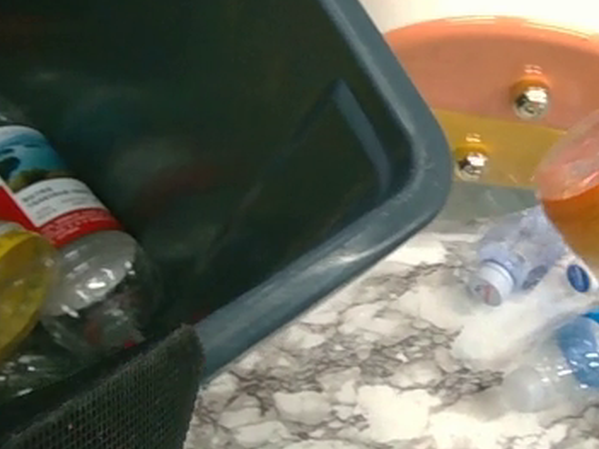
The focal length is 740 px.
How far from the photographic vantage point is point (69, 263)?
1.334 ft

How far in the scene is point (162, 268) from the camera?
0.43m

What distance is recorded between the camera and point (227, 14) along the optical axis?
0.810 feet

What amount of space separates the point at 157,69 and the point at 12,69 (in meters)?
0.18

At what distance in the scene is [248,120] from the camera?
268mm

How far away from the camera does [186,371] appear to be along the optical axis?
5.79 inches

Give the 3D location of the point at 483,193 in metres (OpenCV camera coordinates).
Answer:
(0.132, -0.022, 0.516)

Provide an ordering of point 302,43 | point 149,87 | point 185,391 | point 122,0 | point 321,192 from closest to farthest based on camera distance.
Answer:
point 185,391
point 302,43
point 321,192
point 122,0
point 149,87

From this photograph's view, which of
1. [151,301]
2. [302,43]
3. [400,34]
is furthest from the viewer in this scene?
[151,301]

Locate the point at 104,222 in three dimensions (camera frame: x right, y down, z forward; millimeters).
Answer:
(-103, -1, 429)

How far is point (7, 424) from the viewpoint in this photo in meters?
0.10

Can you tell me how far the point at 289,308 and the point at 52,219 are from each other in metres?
0.27

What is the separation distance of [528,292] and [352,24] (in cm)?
44.2

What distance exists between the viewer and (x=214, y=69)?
272mm

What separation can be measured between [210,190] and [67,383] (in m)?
0.21

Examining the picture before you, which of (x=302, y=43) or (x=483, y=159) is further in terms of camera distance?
(x=483, y=159)

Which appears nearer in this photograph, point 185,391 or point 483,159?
point 185,391

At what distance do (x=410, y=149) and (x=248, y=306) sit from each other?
63mm

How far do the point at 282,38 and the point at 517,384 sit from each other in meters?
0.38

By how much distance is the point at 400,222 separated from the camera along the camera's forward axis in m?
0.19

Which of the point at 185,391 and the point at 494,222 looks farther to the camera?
the point at 494,222

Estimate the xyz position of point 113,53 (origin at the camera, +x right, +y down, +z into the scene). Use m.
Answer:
(-0.076, -0.072, 0.335)

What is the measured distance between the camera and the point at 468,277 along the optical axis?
56.6 centimetres
